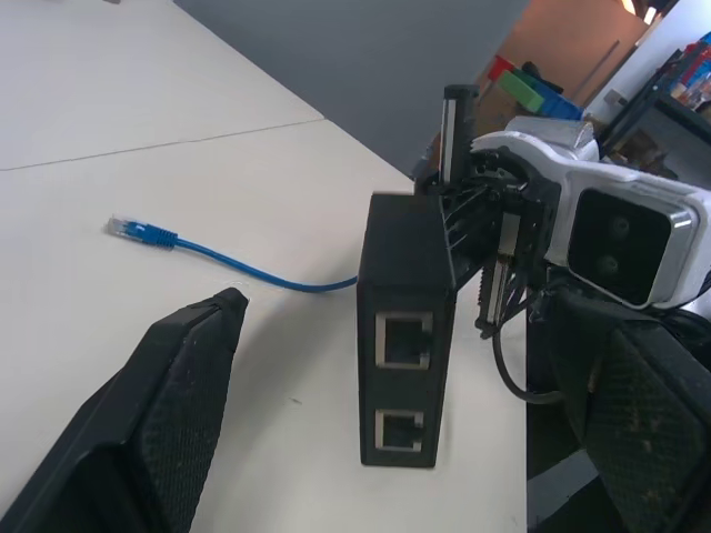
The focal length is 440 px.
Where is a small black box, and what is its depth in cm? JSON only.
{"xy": [406, 277], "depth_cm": 9.2}
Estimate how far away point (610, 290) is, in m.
0.166
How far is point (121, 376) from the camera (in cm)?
6.4
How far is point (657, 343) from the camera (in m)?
0.068
